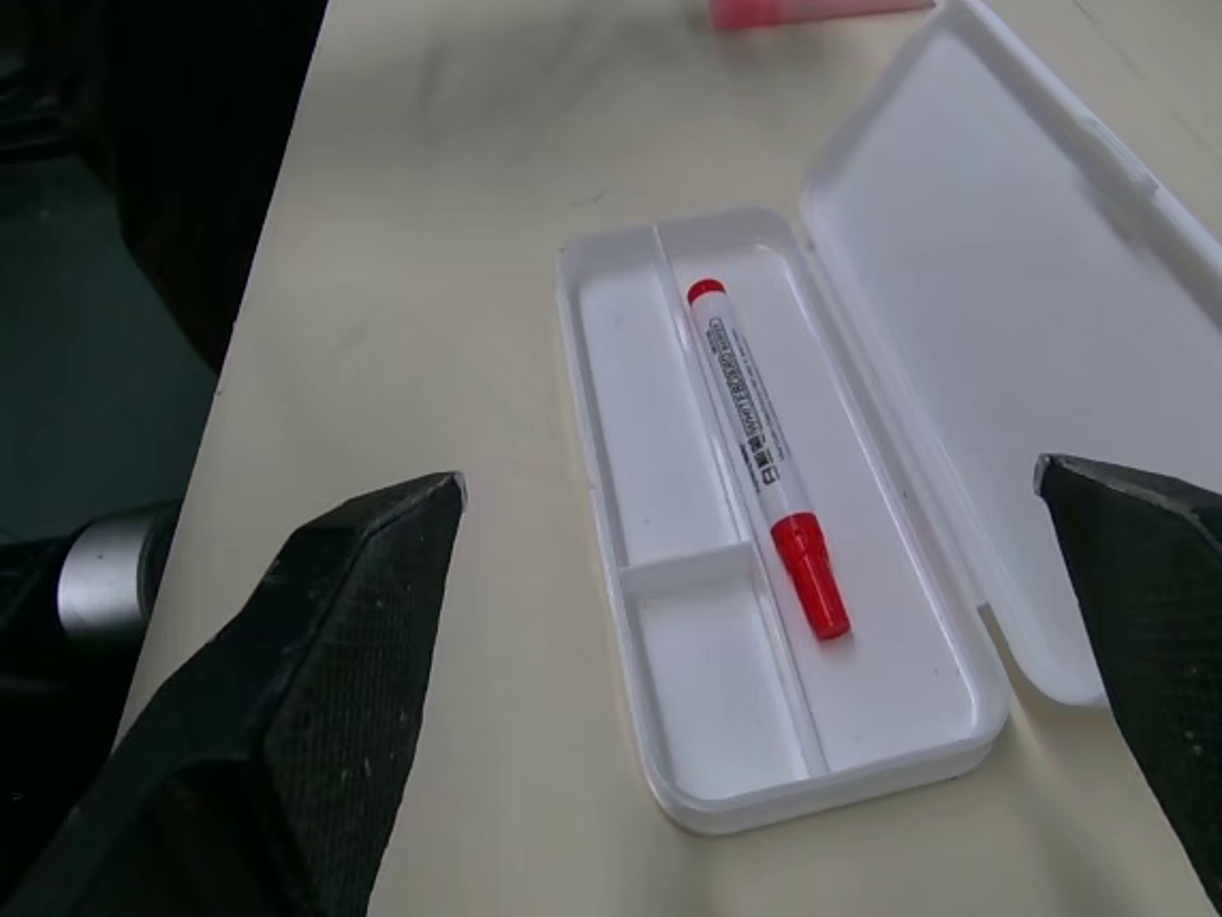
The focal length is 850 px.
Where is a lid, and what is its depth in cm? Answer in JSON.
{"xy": [1022, 285], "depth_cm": 21.6}
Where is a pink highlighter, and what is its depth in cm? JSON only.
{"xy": [742, 3], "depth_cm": 40.2}
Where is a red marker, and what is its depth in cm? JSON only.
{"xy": [795, 531], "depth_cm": 22.2}
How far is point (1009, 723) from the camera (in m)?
0.200
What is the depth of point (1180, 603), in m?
0.075
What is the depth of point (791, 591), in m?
0.220
